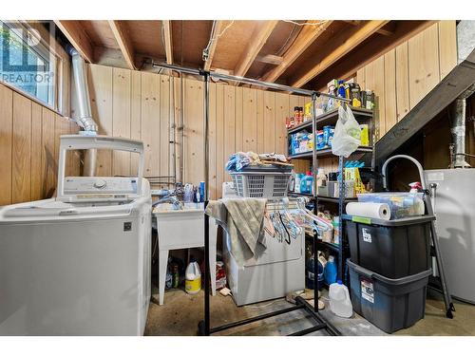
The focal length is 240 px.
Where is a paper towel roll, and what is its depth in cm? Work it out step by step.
Location: (370, 210)
Endpoints: (347, 208), (389, 212)
Size in pixels = sqrt((389 - 347)^2 + (212 - 208)^2) = 42 px
True size: about 29.6 cm
Depth = focal length * true size / size in pixels = 240 * 29.6 / 42 = 169.1 cm
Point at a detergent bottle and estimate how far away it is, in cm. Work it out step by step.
Location: (340, 300)
Endpoints: (334, 283), (346, 317)
Size in pixels = sqrt((346 - 334)^2 + (317 - 283)^2) = 36 px
True size: about 26.2 cm
Depth = focal length * true size / size in pixels = 240 * 26.2 / 36 = 174.7 cm
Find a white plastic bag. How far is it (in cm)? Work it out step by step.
Location: (346, 133)
Endpoints: (344, 156), (348, 106)
Size in pixels = sqrt((348 - 344)^2 + (156 - 106)^2) = 50 px
True size: about 37.5 cm
Depth = focal length * true size / size in pixels = 240 * 37.5 / 50 = 180.0 cm
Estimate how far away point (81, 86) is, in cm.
207.1
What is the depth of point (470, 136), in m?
1.984
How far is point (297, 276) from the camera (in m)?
2.042
